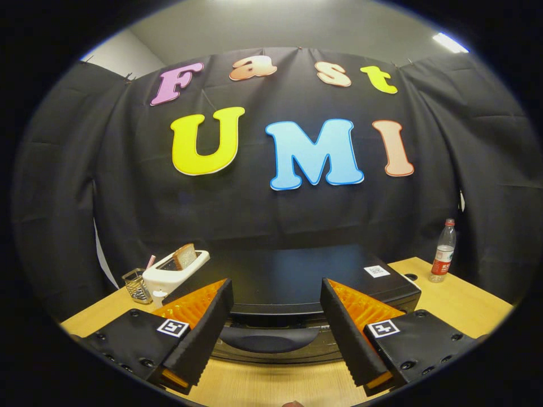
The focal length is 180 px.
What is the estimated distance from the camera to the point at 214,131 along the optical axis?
604 mm

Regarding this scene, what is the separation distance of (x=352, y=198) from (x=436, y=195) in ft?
1.462

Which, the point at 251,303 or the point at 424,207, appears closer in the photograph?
the point at 251,303

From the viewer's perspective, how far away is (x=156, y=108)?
23.33 inches

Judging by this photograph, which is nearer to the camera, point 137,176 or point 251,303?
point 251,303

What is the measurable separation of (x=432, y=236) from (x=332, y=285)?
82.8 cm

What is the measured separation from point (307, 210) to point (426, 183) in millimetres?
573

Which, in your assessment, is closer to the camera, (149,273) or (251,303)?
(251,303)

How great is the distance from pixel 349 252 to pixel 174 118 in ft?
2.654

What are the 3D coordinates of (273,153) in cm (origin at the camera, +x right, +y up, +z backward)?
(0.5, 19.7, -60.5)

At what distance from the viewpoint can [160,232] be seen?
0.604 m

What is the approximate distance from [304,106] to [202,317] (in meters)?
0.745

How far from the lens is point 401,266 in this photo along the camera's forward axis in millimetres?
475

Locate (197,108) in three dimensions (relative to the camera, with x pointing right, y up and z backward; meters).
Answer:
(-0.310, 0.445, -0.599)

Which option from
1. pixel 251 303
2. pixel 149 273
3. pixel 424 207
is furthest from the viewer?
pixel 424 207

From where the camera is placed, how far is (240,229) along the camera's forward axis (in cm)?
60.9

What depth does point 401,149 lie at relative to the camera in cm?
59.8

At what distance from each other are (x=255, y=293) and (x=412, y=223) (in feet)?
2.434

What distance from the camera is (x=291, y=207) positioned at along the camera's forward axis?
1.997 feet

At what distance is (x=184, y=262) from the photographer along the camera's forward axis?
1.151ft

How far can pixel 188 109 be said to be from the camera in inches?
23.54

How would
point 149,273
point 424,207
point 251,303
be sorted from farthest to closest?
point 424,207 > point 149,273 > point 251,303

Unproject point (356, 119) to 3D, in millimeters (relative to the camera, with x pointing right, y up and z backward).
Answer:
(336, 391, -600)
